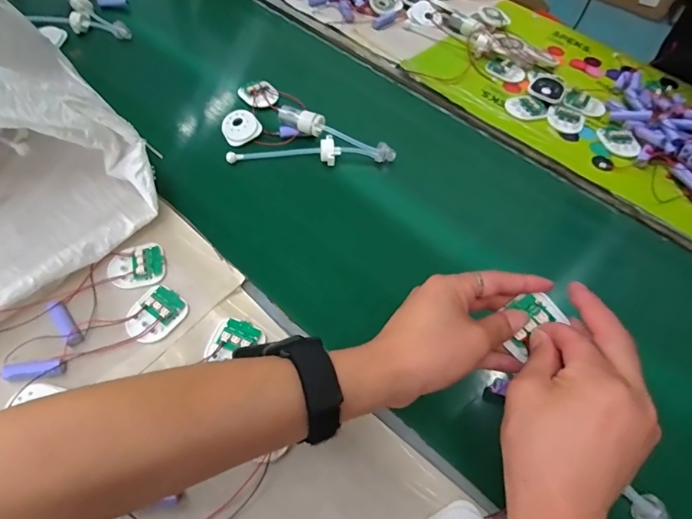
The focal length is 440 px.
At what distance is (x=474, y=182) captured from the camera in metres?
0.643

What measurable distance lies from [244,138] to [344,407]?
0.417 meters

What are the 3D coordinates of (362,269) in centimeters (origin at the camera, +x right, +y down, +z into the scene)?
(2.2, 1.4, 64.4)

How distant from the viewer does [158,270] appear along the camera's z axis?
443 millimetres

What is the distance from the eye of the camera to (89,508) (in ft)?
0.700

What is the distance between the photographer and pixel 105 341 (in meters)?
0.401

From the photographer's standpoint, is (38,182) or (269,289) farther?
(269,289)

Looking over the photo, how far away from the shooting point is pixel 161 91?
1133 millimetres

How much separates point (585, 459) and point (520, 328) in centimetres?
11.1

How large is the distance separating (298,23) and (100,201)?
1.572 ft

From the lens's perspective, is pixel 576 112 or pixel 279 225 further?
pixel 576 112

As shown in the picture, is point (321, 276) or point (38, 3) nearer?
point (321, 276)

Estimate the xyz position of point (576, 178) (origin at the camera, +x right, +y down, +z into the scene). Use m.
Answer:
(0.305, -0.108, 0.616)

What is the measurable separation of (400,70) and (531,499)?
61.4cm

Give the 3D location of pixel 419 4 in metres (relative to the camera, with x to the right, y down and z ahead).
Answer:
(0.127, -0.451, 0.793)

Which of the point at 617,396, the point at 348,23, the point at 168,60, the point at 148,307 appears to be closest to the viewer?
the point at 617,396

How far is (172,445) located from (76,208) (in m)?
0.382

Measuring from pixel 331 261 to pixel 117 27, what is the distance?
0.519 meters

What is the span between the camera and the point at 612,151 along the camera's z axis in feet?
2.102

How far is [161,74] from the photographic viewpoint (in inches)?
43.57

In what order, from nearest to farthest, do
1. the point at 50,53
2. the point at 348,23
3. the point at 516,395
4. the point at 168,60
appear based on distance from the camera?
the point at 516,395 < the point at 50,53 < the point at 348,23 < the point at 168,60

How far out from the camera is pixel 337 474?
0.361m

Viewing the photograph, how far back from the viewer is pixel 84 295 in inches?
16.80
